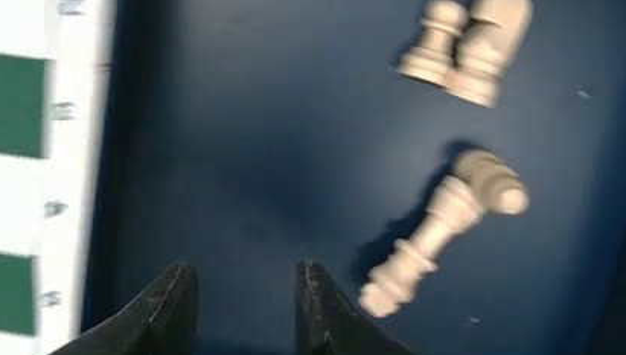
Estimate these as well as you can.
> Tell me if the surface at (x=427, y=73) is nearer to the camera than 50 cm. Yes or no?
Yes
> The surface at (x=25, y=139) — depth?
23.6 cm
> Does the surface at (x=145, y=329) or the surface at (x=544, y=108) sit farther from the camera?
The surface at (x=544, y=108)
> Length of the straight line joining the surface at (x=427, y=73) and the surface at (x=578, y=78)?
5.6 cm
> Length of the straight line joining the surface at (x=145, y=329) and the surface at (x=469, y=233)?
16.9 cm
